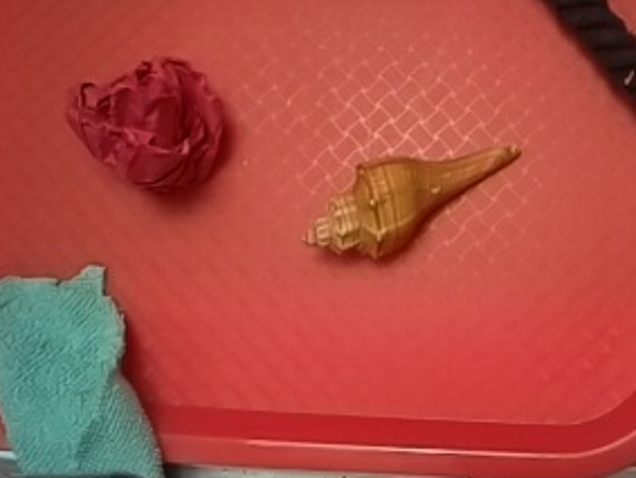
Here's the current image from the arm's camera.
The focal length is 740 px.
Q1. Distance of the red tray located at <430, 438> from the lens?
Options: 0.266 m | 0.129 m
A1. 0.266 m

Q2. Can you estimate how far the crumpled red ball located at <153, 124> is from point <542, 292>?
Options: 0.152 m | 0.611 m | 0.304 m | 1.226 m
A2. 0.152 m

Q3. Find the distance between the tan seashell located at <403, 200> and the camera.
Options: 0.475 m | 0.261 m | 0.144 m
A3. 0.261 m

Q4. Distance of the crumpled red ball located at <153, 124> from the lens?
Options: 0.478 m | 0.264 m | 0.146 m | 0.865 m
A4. 0.264 m

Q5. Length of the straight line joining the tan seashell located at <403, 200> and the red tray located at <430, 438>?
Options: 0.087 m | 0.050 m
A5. 0.087 m

